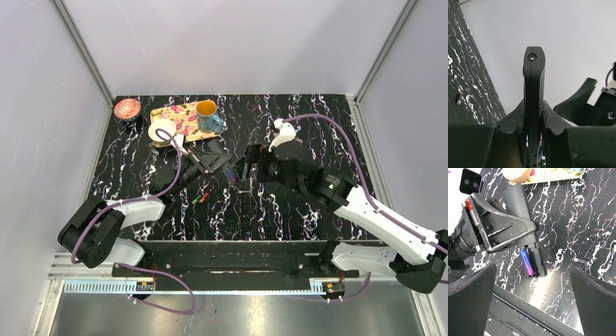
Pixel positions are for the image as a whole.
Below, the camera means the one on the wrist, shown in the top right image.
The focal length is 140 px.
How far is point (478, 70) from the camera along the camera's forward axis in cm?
61.3

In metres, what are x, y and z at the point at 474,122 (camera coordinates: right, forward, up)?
(-0.189, 0.449, -0.127)

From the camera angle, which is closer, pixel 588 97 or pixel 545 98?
pixel 588 97

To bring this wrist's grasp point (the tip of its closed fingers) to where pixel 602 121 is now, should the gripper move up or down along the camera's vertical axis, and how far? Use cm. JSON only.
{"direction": "down", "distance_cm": 4.9}

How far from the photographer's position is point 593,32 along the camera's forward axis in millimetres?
708

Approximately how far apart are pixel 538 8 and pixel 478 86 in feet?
1.636

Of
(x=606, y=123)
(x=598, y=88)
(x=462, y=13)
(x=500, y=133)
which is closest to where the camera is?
(x=500, y=133)

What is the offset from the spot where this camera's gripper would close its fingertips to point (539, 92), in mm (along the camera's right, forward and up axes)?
(2, -66, 15)

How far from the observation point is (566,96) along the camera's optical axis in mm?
767

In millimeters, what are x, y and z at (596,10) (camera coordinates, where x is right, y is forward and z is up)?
(330, 693, 381)

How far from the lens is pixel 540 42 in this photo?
735 millimetres

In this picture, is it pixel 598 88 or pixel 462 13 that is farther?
pixel 598 88

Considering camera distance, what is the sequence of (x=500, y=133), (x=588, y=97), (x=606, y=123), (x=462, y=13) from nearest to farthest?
1. (x=500, y=133)
2. (x=606, y=123)
3. (x=588, y=97)
4. (x=462, y=13)

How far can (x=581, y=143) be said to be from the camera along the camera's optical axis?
32mm

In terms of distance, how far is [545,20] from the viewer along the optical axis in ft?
2.355

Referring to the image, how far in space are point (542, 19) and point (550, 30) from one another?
70 mm

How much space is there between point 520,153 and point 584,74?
0.730 metres

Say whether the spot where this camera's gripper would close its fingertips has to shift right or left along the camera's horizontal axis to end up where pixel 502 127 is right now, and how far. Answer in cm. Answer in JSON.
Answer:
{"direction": "left", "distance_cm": 1.9}

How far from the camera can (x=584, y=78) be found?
74.7cm

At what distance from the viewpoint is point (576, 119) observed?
10.55 inches

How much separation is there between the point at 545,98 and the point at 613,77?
0.523m

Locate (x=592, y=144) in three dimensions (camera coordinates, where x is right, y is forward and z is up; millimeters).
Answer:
(14, 31, -14)

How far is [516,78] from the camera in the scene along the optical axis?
0.771 metres

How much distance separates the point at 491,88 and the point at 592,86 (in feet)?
1.715

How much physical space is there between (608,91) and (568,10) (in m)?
0.595

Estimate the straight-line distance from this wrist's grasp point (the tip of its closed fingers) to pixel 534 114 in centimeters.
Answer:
5.5
